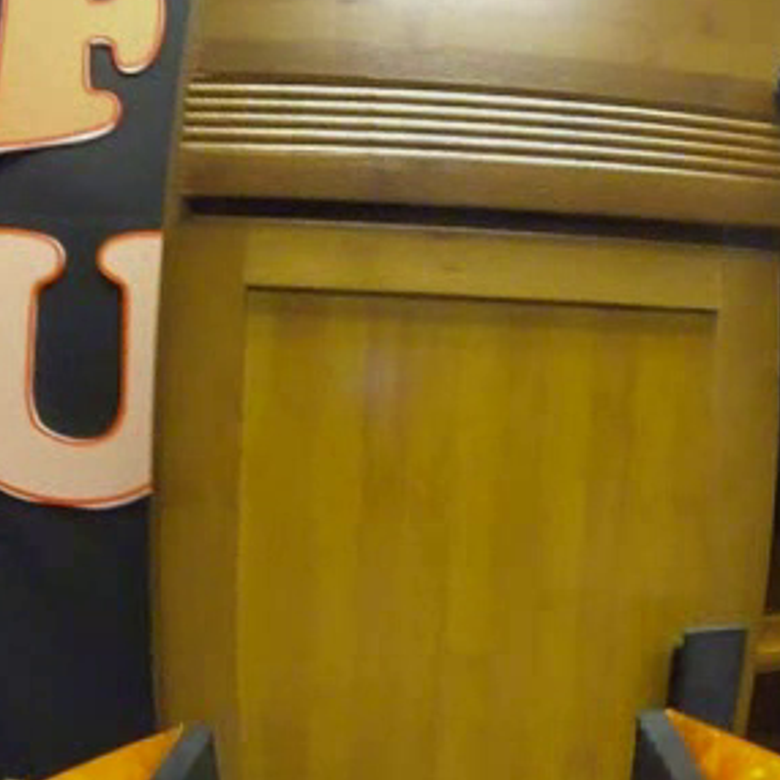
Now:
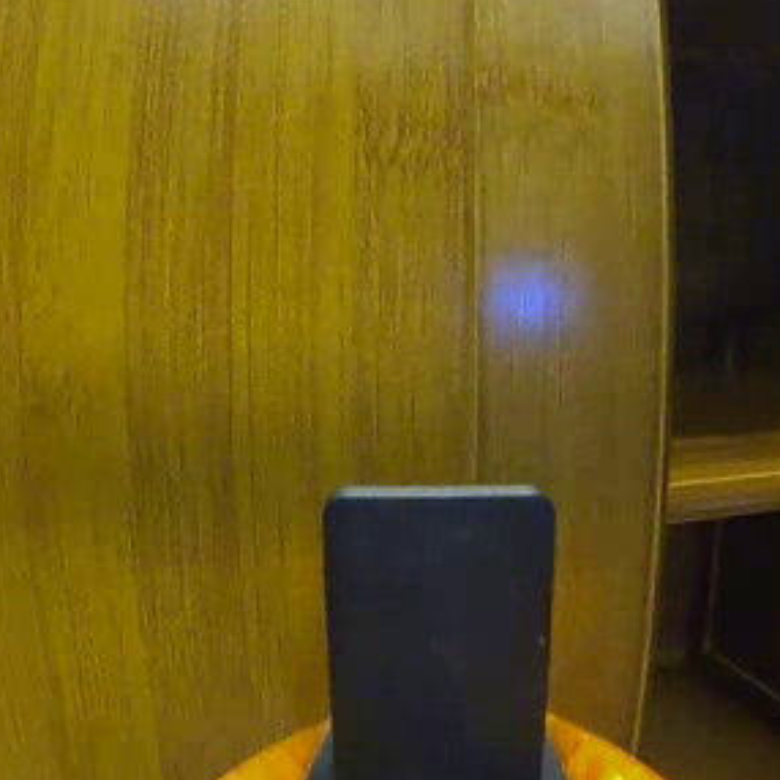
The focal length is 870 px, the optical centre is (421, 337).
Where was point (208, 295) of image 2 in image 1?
[625, 569]
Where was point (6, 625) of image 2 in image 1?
[503, 715]
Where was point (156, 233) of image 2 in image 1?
[605, 542]
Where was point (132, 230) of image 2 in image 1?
[594, 540]
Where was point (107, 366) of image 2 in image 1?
[576, 599]
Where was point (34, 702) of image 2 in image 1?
[507, 751]
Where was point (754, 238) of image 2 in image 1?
out of view
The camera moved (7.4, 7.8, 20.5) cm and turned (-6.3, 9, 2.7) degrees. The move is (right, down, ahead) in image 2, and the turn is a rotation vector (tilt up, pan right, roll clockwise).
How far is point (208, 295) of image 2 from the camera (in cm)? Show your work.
In image 1: (625, 569)
Lens distortion: too large to triangulate
Depth by eye ~ 16.1 cm
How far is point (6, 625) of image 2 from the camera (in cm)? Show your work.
In image 1: (503, 715)
Lens distortion: too large to triangulate
Depth by eye ~ 15.8 cm
